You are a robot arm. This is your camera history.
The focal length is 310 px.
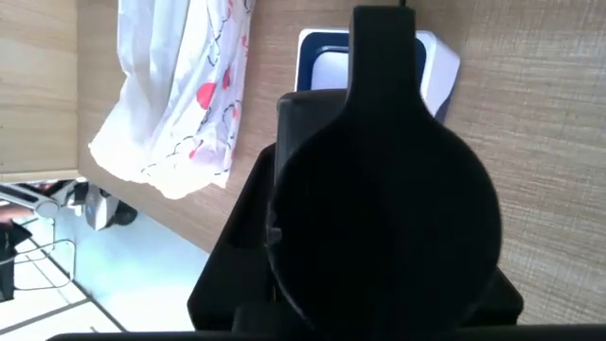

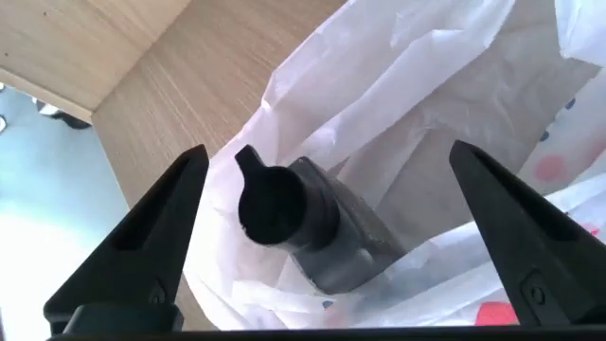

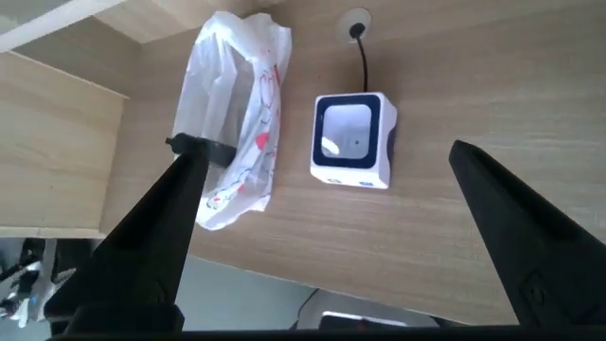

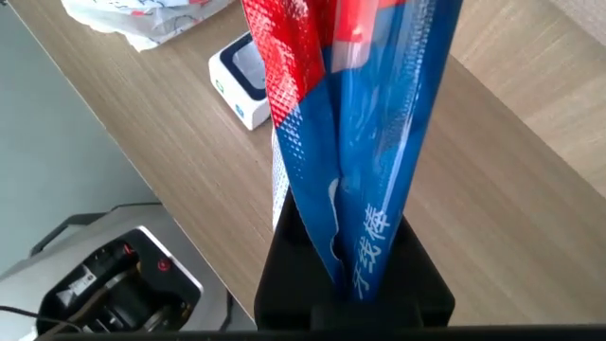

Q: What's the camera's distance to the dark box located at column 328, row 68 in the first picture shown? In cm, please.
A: The camera is 20.0 cm from the dark box located at column 328, row 68 in the first picture shown.
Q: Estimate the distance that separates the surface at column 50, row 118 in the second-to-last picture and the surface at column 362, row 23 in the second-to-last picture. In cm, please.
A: Estimated: 64.7 cm.
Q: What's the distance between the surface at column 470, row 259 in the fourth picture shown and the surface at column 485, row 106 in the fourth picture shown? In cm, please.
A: They're about 23.7 cm apart.
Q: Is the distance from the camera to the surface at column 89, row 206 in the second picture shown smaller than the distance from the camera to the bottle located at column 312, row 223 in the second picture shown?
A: no
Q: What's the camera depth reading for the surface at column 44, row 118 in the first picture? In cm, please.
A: It's about 56.4 cm away.
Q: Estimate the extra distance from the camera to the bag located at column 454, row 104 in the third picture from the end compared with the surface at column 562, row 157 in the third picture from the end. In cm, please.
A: 5.7 cm, approximately.
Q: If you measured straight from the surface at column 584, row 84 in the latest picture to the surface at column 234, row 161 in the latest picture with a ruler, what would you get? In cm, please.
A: About 45.4 cm apart.
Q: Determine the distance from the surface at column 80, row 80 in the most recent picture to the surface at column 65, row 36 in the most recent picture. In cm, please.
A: ~7.6 cm
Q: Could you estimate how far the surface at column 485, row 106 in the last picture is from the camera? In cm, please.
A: Around 48.2 cm.
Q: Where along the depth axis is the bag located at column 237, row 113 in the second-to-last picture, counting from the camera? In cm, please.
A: I'd estimate 56.0 cm.
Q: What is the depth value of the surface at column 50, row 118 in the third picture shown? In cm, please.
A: It's about 63.1 cm away.
